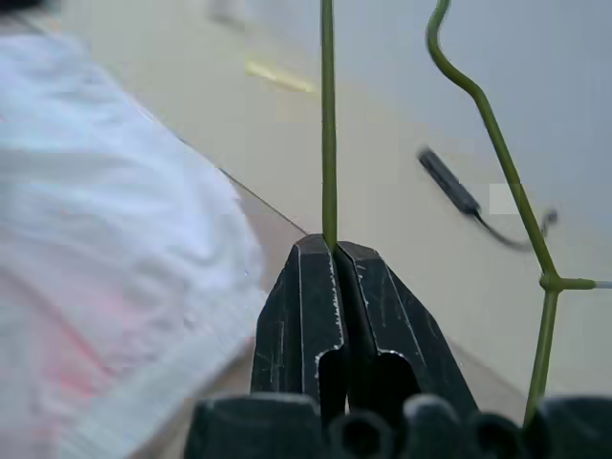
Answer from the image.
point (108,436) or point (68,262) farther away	point (68,262)
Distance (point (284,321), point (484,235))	0.462 m
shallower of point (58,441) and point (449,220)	point (58,441)
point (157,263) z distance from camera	0.232 m
